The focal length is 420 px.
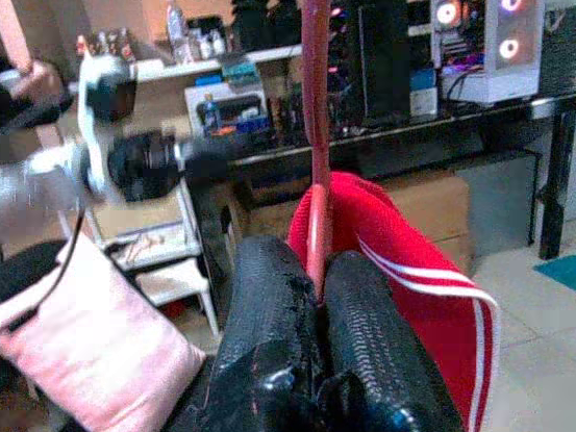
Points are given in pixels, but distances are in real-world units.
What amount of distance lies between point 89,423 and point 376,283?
2.707 ft

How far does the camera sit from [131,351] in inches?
31.35

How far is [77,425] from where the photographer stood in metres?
0.833

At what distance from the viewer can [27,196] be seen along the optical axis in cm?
35.2

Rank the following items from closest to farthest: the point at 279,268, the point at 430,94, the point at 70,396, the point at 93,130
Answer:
the point at 279,268, the point at 93,130, the point at 70,396, the point at 430,94

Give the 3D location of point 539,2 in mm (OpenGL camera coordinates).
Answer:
(786, 669, -1341)

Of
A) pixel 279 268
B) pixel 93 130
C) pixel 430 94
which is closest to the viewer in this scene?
pixel 279 268

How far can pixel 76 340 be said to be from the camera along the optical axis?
0.729m

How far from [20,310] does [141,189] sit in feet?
1.761

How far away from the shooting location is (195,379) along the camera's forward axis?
918mm

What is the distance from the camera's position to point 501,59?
1.401 m

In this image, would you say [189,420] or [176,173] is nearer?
[176,173]

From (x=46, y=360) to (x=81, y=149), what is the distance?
1.741 feet

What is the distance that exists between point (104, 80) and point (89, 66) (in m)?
0.018

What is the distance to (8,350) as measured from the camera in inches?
27.27

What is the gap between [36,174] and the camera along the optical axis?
1.144 ft

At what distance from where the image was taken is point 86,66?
31.9cm

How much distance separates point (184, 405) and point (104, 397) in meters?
0.174

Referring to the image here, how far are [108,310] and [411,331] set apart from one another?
827mm

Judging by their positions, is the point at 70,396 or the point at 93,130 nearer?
the point at 93,130

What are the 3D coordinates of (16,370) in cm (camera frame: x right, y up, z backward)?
(-49.5, -28.1, -73.7)

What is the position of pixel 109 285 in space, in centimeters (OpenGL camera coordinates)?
(-34.9, -13.7, -80.4)
